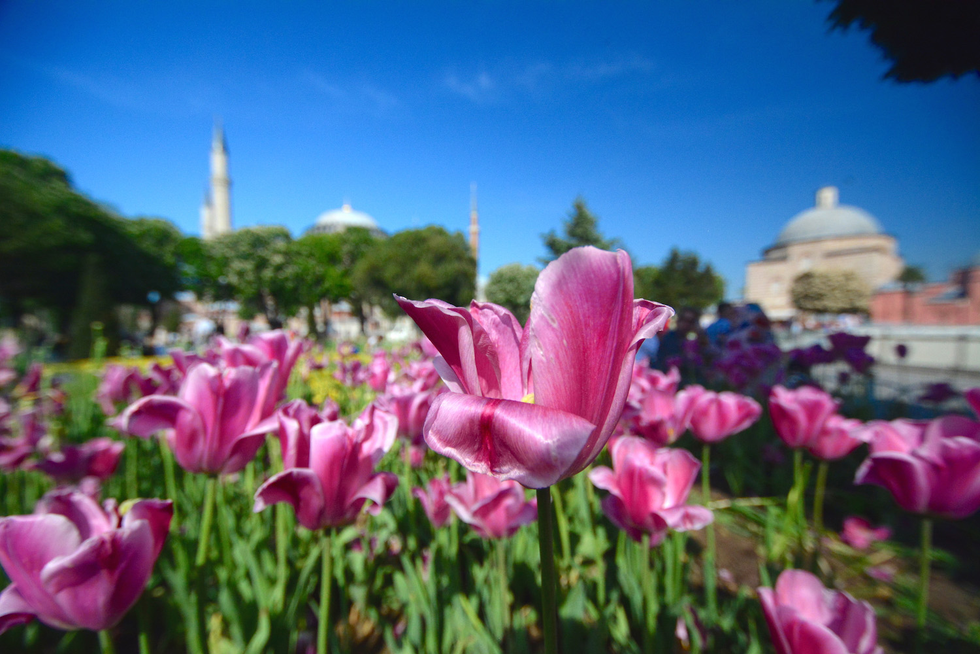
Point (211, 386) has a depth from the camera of 7.2 inches.
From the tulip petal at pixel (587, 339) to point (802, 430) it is 5.0 inches.
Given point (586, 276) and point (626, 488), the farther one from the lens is point (626, 488).
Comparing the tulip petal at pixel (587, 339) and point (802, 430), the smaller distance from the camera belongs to the tulip petal at pixel (587, 339).
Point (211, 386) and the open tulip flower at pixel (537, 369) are 4.7 inches apart.
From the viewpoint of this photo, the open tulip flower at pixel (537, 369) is 6.3 inches away.
